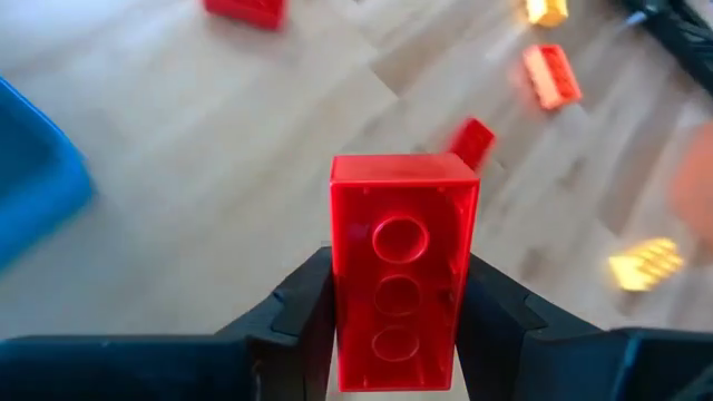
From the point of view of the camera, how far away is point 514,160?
0.358 meters

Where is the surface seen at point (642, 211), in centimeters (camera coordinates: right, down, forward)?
(31.5, 0.8, 39.7)

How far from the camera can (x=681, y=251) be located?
0.400 metres

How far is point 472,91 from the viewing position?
0.365 m

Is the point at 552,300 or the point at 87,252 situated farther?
the point at 552,300

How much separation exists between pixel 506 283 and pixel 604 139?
1.376ft

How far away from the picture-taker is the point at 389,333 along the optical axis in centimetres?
9.3

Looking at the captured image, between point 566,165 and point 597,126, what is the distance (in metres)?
0.078

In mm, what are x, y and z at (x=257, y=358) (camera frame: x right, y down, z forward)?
(-11, 16, 38)

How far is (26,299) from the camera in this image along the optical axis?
0.700 ft

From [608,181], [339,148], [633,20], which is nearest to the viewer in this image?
[339,148]

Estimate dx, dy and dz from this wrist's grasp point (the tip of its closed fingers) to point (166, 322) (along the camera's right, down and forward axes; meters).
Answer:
(-0.135, 0.058, 0.123)

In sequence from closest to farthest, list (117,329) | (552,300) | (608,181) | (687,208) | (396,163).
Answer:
(396,163)
(117,329)
(552,300)
(608,181)
(687,208)

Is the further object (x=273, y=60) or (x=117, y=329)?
(x=273, y=60)

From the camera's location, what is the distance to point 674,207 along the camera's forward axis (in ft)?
1.360

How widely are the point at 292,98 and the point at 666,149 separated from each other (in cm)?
45.5

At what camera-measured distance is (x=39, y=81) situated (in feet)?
0.805

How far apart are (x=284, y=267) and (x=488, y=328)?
0.208 m

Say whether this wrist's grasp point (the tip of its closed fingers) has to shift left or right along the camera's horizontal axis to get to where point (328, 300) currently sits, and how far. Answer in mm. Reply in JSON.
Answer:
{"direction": "left", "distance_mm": 17}

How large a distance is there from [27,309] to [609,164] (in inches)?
20.67

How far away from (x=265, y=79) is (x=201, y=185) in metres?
0.104

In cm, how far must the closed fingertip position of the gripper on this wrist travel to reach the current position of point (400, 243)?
2.8

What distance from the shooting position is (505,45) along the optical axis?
0.397m

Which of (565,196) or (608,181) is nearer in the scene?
(565,196)

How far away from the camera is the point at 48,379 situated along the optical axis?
35 mm

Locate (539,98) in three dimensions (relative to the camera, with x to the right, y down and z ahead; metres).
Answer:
(0.197, -0.115, 0.391)

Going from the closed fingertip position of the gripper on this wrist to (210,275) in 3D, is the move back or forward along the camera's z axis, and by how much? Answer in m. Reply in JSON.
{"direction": "forward", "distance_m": 0.138}
